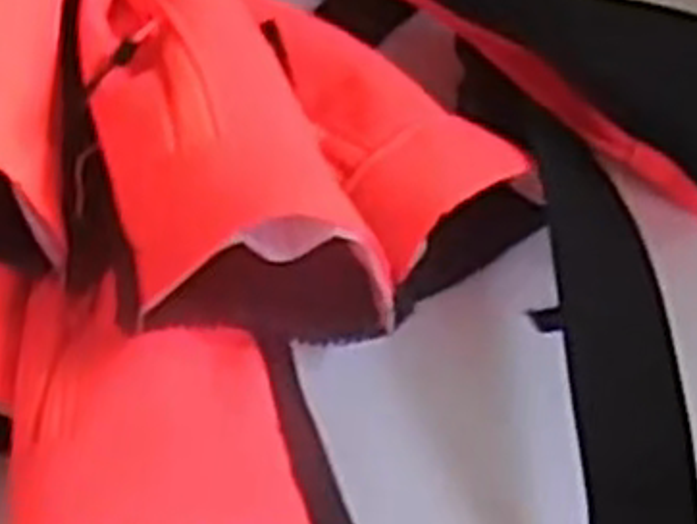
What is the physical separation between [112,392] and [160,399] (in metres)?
0.016

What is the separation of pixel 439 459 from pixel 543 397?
0.148 feet

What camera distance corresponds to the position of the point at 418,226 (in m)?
0.518

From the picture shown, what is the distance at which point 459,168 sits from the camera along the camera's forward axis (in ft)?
1.743

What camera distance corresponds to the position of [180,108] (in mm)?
459

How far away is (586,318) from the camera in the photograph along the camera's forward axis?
1.623 ft

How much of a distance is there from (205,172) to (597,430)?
16.1 centimetres

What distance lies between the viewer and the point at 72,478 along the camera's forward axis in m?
0.418

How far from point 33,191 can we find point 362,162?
0.129 metres

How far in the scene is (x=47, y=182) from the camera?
0.483 metres

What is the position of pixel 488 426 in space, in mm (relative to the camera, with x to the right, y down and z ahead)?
(52, 62, 520)

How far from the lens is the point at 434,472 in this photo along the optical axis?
1.669 ft

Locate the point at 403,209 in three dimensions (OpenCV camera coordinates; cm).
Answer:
(2.0, -1.9, 52.0)

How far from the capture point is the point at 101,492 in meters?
0.418

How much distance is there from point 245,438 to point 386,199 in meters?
0.124

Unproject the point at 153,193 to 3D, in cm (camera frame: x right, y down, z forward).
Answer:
(-6.3, -2.2, 45.0)

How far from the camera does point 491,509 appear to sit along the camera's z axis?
0.496 meters

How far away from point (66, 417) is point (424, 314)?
0.171m
